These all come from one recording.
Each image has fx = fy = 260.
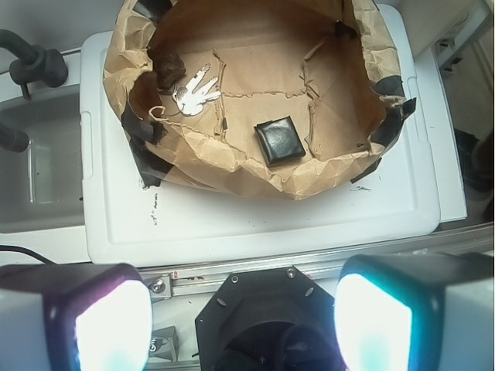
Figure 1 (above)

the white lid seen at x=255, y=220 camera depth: 29 centimeters
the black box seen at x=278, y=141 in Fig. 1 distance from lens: 28 centimeters
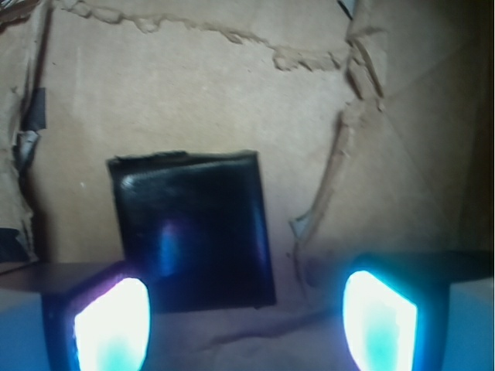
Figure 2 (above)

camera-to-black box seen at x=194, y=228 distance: 7 centimeters
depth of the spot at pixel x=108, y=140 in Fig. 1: 30 centimeters
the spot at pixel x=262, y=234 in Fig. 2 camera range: 7 centimeters
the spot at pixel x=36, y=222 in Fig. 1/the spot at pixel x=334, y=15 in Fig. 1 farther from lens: the spot at pixel x=36, y=222 in Fig. 1
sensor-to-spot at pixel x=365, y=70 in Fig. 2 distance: 8 centimeters
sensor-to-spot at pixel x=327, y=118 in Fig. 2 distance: 9 centimeters
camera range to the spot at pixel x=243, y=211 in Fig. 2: 7 centimeters
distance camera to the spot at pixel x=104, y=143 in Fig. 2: 9 centimeters
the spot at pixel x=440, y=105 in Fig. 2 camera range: 9 centimeters
